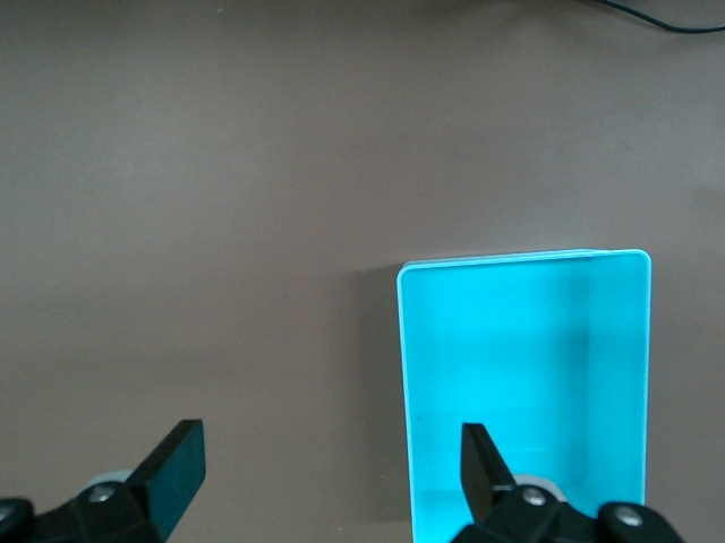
Is the turquoise bin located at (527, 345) less than 1000 millimeters from where the fingers end?
A. Yes
B. No
=> A
